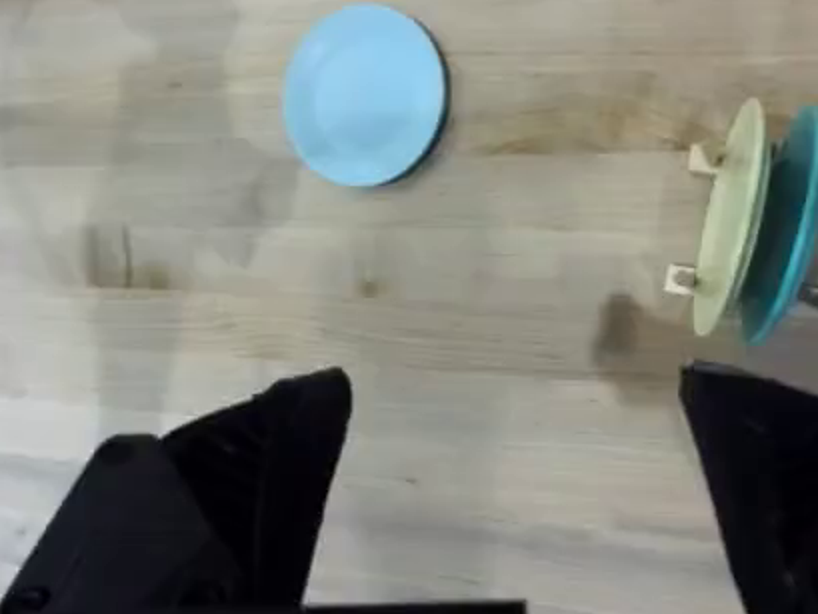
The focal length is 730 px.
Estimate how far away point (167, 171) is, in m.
0.53
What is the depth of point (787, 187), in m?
0.32
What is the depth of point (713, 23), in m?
0.41
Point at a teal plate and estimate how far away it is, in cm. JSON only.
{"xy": [793, 225], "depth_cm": 30.1}
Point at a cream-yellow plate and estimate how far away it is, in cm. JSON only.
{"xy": [737, 217], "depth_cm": 31.5}
